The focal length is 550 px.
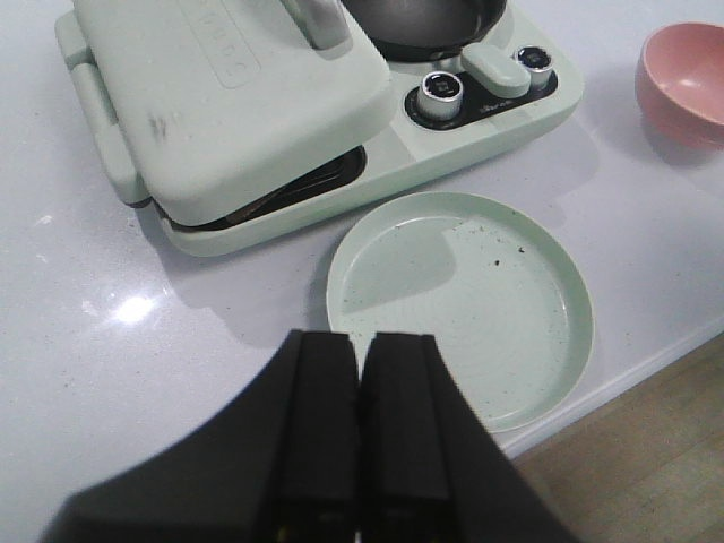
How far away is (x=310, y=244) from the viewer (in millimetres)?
425

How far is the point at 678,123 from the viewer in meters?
0.462

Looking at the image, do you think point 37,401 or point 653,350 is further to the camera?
point 653,350

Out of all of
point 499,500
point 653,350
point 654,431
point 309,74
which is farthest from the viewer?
point 654,431

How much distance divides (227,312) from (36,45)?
13.64 inches

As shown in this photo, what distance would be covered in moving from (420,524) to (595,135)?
499mm

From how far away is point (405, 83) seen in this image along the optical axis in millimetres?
441

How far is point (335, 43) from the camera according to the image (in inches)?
13.47

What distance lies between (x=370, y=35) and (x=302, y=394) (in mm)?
434

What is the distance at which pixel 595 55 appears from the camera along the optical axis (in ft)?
1.859

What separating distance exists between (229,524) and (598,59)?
604 millimetres

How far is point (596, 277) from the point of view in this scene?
42.3 centimetres

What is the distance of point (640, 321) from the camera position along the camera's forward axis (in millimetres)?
404

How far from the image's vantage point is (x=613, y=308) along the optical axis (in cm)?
41.0

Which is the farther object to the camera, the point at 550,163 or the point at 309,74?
the point at 550,163

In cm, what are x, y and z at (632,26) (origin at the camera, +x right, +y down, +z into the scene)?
(28.7, -23.4, 59.6)

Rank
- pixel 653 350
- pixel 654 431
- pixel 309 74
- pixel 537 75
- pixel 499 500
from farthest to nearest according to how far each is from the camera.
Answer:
pixel 654 431 > pixel 537 75 > pixel 653 350 > pixel 309 74 > pixel 499 500

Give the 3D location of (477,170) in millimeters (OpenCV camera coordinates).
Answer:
(98, -65, 474)

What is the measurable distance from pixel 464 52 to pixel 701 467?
1072mm

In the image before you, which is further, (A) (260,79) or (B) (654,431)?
(B) (654,431)

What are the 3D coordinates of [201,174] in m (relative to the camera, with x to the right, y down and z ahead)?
(-0.093, -0.041, 0.322)

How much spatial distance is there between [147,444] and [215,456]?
1.002ft

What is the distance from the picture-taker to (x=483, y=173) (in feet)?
1.549
